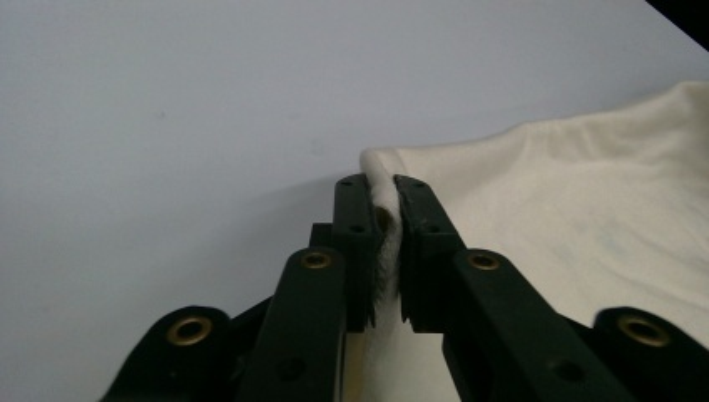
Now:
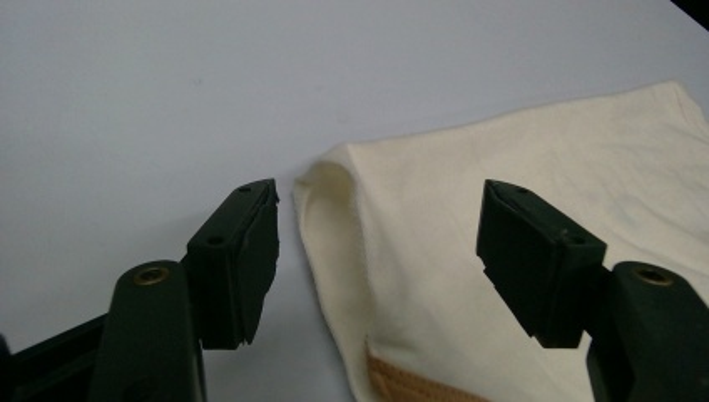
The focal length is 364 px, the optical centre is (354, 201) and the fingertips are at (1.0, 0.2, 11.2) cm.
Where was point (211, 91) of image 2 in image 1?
[177, 124]
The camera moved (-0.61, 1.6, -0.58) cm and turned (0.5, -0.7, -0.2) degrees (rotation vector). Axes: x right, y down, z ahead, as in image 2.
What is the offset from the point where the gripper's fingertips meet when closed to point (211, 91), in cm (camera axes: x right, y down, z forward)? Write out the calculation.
In image 1: (177, 124)
Lens distortion: small
Corrected for the turn = (177, 124) rotated by (-0.5, 0.7, 0.2) degrees = (183, 127)
Parallax in y = 127 - 91 = 36 px
Pixels from centre = 127 - 201 = -74 px
Depth = (focal length * move down - pixels from centre * move ahead) / parallax = (364 * 1.6 - (-74) * (-0.58)) / 36 = (582.4 - 42.92) / 36 = 539.48 / 36 = 15.0 cm
Right of the camera = (x - centre x) * depth / focal length = (211 - 354) * 15.0 / 364 = -5.9 cm
Down from the camera = (y - centre y) * depth / focal length = (91 - 201) * 15.0 / 364 = -4.5 cm
Offset = (right, down, depth) - fingertips = (-5.9, -4.5, 15.0) - (1.0, 0.2, 11.2) = (-6.9, -4.7, 3.8) cm
Would the fingertips close on that exact spot? no
